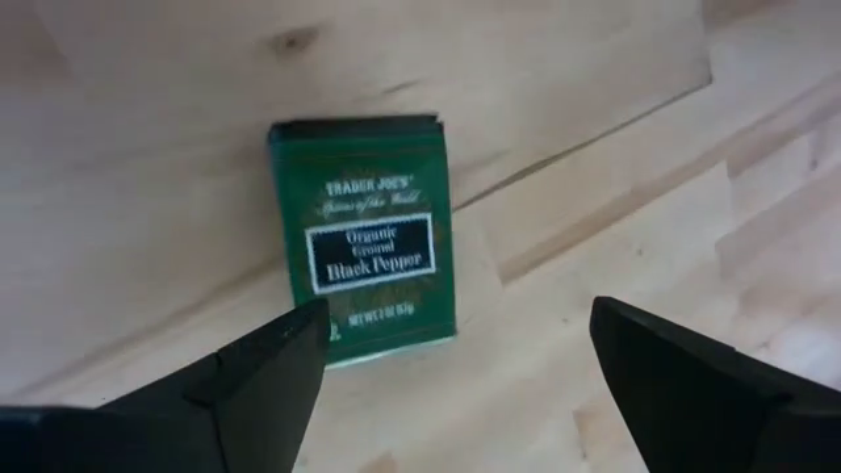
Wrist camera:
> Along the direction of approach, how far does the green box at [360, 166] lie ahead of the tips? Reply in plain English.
It's 4 centimetres.
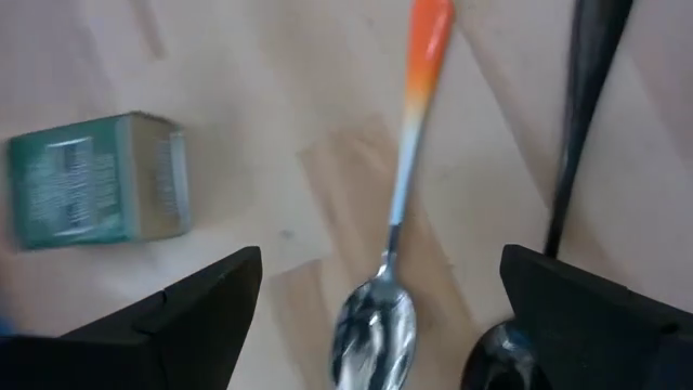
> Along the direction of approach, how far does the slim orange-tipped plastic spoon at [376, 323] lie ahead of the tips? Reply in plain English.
It's 2 centimetres.
